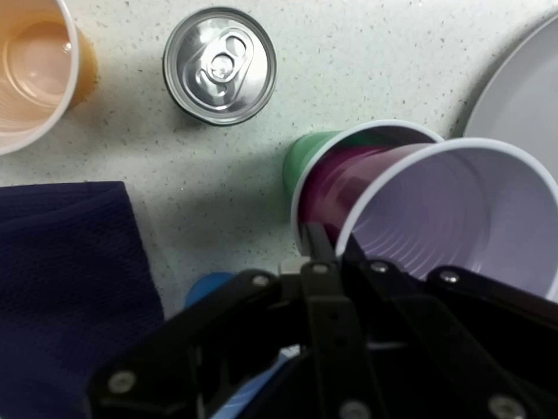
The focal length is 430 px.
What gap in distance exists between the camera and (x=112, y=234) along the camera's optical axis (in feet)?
0.972

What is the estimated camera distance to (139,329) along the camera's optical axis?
0.321 meters

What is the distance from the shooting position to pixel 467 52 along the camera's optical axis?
1.070 ft

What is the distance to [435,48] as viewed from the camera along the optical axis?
0.321 m

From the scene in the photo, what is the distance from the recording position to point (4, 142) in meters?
0.182

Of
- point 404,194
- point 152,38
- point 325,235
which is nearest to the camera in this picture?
point 325,235

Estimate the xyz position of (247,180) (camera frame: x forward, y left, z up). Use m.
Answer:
(0.320, 0.024, 0.022)

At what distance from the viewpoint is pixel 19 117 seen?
22.9 cm

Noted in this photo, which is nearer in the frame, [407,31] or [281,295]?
[281,295]

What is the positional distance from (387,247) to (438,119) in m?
0.139

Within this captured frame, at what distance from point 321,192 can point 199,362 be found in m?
0.120

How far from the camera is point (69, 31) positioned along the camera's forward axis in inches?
6.64

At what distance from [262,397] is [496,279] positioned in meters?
0.149

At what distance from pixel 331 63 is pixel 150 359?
26.6 centimetres

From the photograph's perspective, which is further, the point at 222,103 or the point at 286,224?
the point at 286,224

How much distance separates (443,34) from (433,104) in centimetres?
5.0

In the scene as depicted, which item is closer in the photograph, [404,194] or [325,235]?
[325,235]

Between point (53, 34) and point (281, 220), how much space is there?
20.3 centimetres

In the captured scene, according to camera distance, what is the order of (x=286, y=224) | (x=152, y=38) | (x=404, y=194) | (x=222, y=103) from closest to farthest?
(x=222, y=103), (x=404, y=194), (x=152, y=38), (x=286, y=224)

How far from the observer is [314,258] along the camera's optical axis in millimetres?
139

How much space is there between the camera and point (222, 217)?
323mm

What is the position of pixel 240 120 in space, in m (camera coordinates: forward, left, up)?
(0.208, 0.019, 0.044)

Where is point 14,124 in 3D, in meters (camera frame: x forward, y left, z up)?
(0.217, 0.141, 0.045)
